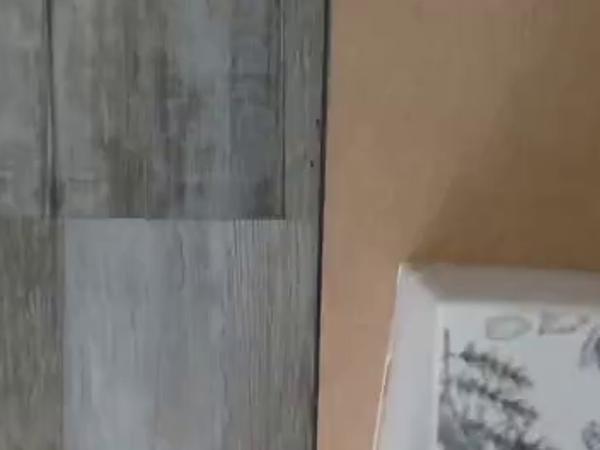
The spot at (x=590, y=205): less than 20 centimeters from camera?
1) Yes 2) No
2
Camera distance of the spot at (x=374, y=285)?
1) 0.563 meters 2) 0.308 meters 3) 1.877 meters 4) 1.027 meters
2
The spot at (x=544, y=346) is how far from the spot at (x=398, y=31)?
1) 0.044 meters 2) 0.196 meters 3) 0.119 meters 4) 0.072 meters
2
